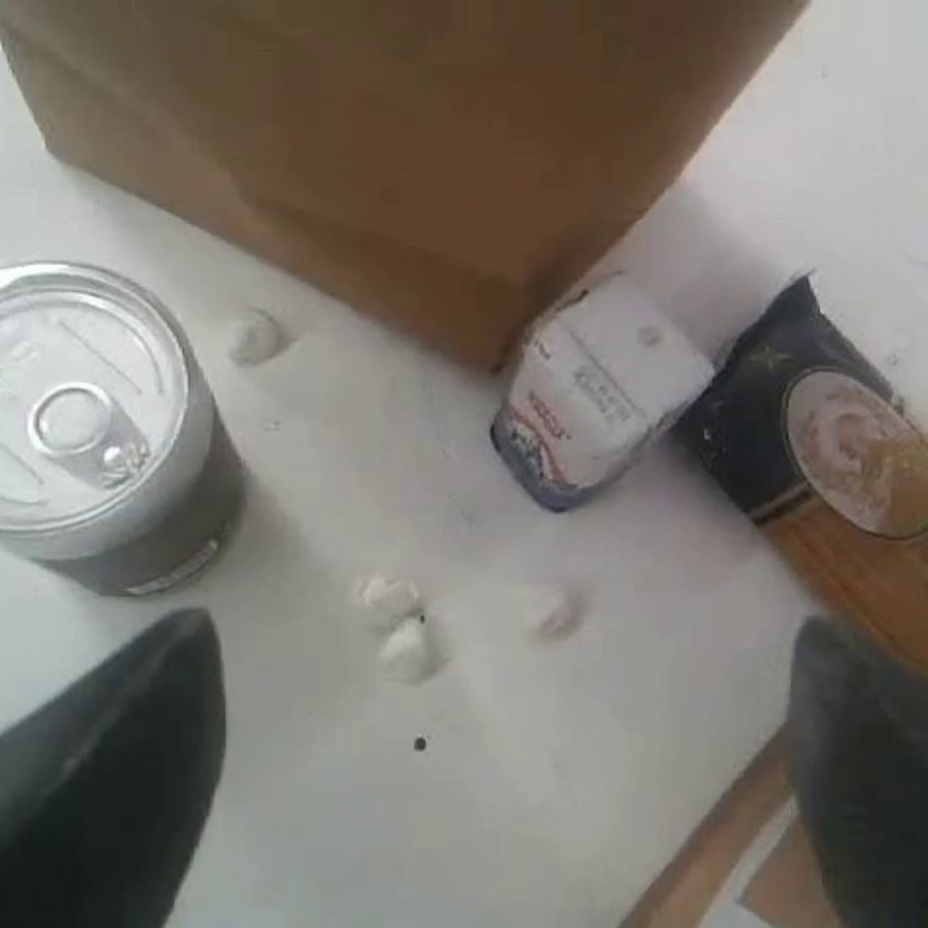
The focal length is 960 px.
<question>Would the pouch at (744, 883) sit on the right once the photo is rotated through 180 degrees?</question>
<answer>no</answer>
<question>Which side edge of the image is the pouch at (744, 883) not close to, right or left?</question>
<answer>left</answer>
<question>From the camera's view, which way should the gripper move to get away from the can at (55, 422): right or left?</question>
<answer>right</answer>
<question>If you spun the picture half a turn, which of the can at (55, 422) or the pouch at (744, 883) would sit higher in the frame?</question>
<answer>the pouch</answer>
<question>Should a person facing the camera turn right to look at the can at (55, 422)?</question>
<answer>yes</answer>
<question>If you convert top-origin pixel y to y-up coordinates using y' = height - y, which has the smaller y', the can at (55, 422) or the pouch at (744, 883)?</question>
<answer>the pouch</answer>
